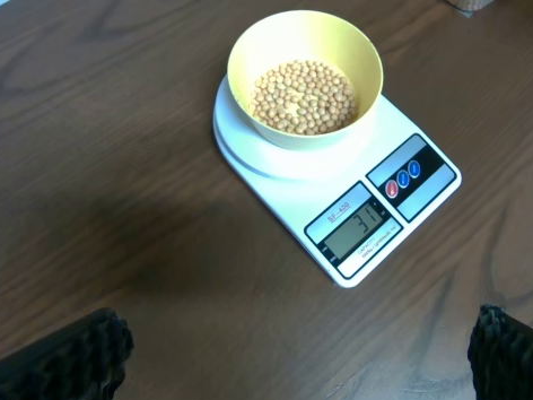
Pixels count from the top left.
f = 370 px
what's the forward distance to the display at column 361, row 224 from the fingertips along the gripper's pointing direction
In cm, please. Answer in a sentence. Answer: The remaining forward travel before the fingers are even with the display at column 361, row 224 is 19.6 cm.
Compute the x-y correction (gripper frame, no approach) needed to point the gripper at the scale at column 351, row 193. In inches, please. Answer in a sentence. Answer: The sideways and vertical offset from the gripper's axis to the scale at column 351, row 193 is 1.6 in to the right and 2.2 in down.
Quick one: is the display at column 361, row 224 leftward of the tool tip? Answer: no
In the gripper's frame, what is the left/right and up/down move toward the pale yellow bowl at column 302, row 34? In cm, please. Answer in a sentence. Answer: Aligning the claw with the pale yellow bowl at column 302, row 34 in the tool frame takes 0.1 cm to the left and 6.5 cm up.
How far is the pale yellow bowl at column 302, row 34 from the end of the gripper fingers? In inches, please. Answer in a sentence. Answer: The distance from the fingertips to the pale yellow bowl at column 302, row 34 is 11.1 in.
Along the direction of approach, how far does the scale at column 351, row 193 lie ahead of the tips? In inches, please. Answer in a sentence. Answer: Along the tool axis, the scale at column 351, row 193 sits beyond the tool tip by 8.4 in.
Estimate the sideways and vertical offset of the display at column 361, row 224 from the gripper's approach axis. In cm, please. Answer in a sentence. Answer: To center the display at column 361, row 224 on the tool axis, the gripper moves 4.9 cm to the right and 7.7 cm down.
